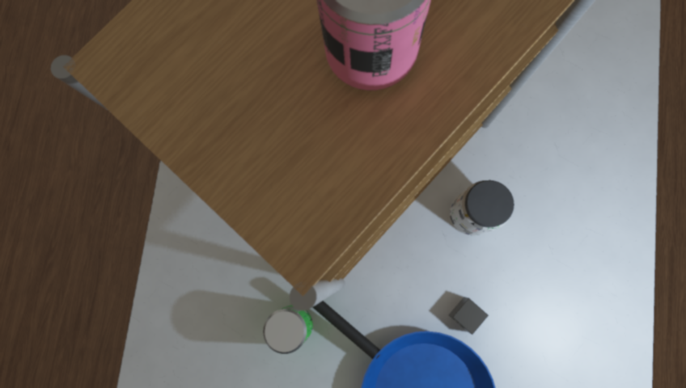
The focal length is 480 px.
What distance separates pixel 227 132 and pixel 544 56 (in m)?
0.47

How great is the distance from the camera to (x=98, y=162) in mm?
1757

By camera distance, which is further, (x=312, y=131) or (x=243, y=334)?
(x=243, y=334)

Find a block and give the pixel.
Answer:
(468, 315)

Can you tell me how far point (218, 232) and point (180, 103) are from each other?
1.946ft

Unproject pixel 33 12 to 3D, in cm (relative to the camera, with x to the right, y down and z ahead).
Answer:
(-120.1, -70.5, 187.0)

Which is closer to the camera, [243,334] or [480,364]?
[480,364]

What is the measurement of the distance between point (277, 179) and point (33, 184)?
174.9cm

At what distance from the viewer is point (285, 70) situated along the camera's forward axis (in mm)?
389

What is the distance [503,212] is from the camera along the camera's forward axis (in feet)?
2.61

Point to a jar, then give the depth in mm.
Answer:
(482,208), 797 mm

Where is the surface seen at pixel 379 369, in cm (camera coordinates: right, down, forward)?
(6.8, 32.4, 88.8)

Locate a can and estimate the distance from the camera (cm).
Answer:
(287, 329), 80.8 cm

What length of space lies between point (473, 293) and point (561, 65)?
496 mm

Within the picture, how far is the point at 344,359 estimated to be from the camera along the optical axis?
0.90 metres

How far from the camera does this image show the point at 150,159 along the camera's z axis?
5.746 feet

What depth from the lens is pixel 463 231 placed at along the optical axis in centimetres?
90.9

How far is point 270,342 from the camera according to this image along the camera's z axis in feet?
2.64

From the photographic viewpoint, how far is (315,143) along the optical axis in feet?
1.24

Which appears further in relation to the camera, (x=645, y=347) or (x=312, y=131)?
(x=645, y=347)
